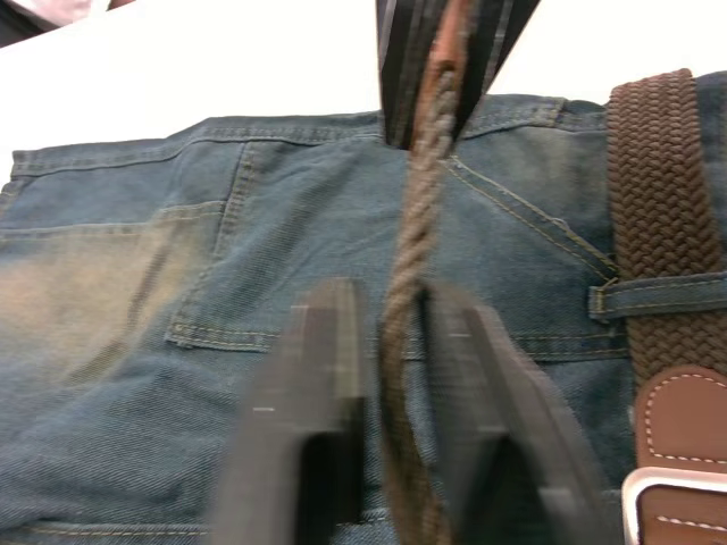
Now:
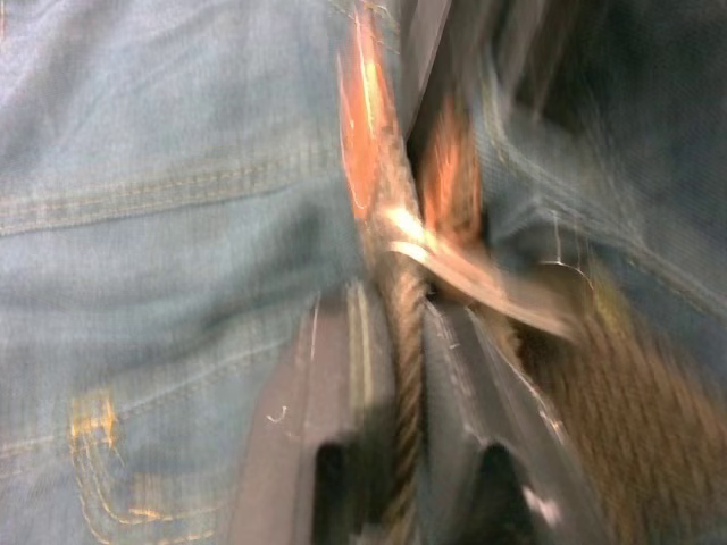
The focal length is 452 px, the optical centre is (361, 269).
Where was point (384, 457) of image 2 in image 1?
on the gripper
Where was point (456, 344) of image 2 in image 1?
moved
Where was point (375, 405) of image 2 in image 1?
on the gripper
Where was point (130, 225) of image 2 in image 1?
hidden
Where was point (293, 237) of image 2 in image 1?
hidden
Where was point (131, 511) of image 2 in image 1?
out of view
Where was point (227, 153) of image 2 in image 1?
hidden
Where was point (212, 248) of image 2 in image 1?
hidden
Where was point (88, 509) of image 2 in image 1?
out of view
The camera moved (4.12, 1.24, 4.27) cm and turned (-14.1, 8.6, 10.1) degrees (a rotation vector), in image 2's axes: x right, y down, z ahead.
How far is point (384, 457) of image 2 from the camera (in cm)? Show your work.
In image 1: it moves with the camera, so can't triangulate
Estimated depth ≈ 6.8 cm
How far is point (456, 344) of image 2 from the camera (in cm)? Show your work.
In image 1: it moved, so can't triangulate
Estimated depth ≈ 7.0 cm
